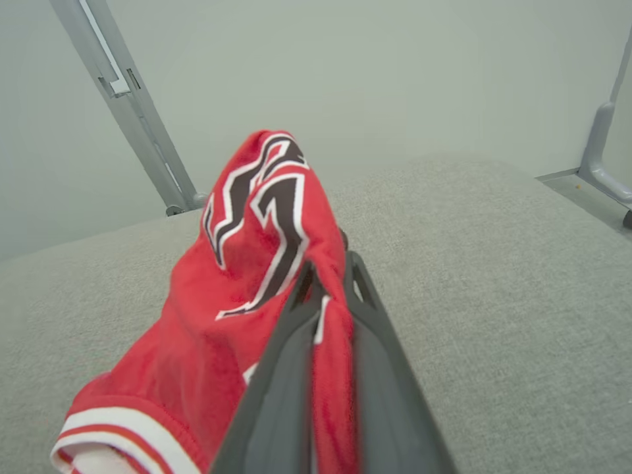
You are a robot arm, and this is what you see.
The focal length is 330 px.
Q1. From where this photo was taken, how far away is the surface at <266, 70>?
A1. 55.4 cm

Q2. I want to know how far the surface at <122, 47> is from the camera.
A2. 50.6 cm

Q3. What's the distance from my viewpoint to the surface at <4, 379>?
A3. 24.2 cm

Q4. Checking: how far is the surface at <150, 151> from my camera right now?
A4. 61.3 cm

Q5. What's the camera depth reading for the surface at <35, 334>?
A5. 27.2 cm

Q6. Please compute the straight-line distance between the surface at <4, 379> and the surface at <122, 47>.
A6. 49.4 cm

Q7. Please report the distance between the lens and the surface at <378, 135>.
A7. 64.8 cm

Q8. The surface at <63, 233> is how far from the camera?
A8. 68.5 cm

